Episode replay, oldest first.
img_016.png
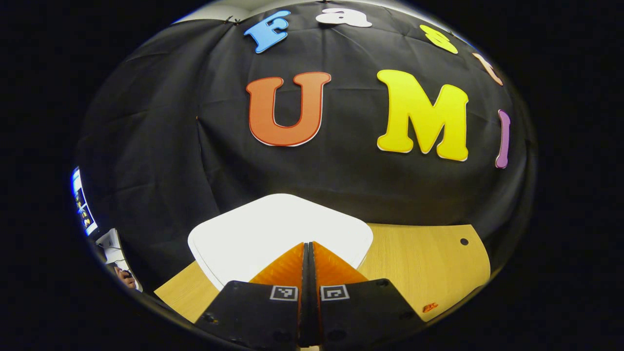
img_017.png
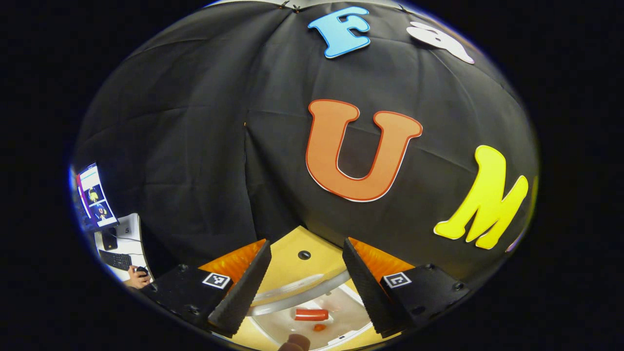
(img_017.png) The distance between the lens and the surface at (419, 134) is 0.278m.
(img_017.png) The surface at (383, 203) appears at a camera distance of 0.366m.
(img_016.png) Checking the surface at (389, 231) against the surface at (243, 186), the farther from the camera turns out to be the surface at (243, 186).
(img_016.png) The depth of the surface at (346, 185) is 0.471m.
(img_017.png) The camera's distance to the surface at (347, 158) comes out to 0.390m.
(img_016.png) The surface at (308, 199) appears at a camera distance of 0.538m.
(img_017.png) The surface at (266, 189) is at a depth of 0.622m.
